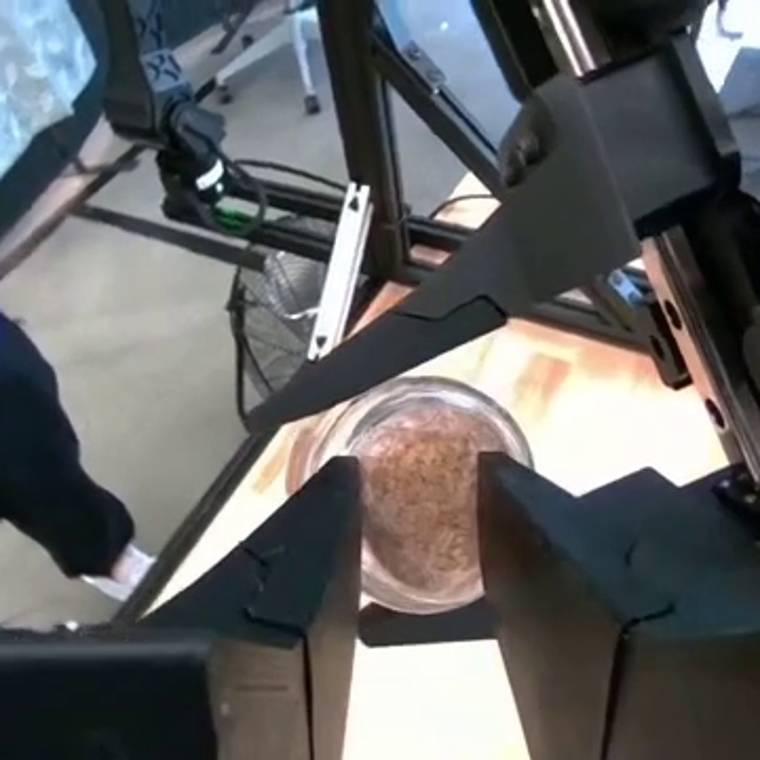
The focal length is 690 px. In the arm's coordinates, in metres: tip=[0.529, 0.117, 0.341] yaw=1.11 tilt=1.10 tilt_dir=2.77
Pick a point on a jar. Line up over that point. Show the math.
Jar: pixel (419, 429)
Where the gripper would land: (431, 492)
Error right in the image ≈ 0.000 m
Error up in the image ≈ 0.010 m
Image right, in the arm's axes = (cos(yaw), sin(yaw)) = (cos(1.11), sin(1.11)) = (0.445, 0.896)
Image up, in the arm's axes = (-sin(yaw), cos(yaw)) = (-0.896, 0.445)
Move = error right × image right + error up × image up = 0.000 × (0.445, 0.896) + 0.010 × (-0.896, 0.445) = (-0.009, 0.004) m
Goal = tip + move = (0.529, 0.117) + (-0.009, 0.004) = (0.520, 0.121) m
Length of the move = √((-0.009)² + 0.004²) = 0.010 m
Lined up before the move (within 0.02 m)? 0.010 < 0.02, so yes
